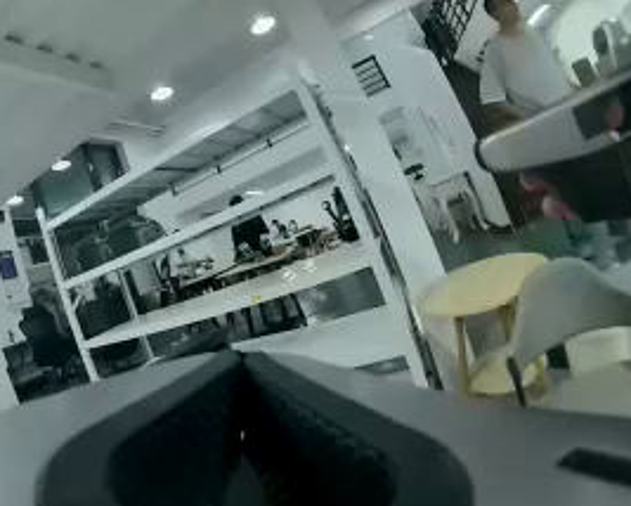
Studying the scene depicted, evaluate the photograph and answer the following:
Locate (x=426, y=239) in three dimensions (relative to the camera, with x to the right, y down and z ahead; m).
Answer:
(0.597, -0.060, 1.953)

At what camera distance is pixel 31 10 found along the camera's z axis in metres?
1.25

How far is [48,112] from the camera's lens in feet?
7.46

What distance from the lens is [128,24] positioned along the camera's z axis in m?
1.81

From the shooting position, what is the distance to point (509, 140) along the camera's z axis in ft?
0.64

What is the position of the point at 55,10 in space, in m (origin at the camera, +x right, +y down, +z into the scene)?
(-1.435, -1.354, 1.354)

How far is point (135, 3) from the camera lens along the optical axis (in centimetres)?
166.3

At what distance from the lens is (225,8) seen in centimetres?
198.2

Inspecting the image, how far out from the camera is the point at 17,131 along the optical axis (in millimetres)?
2276

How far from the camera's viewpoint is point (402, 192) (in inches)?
76.43

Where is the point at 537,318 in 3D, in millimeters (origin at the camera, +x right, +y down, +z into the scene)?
(757, 238, 1192)

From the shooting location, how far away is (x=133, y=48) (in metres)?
2.08
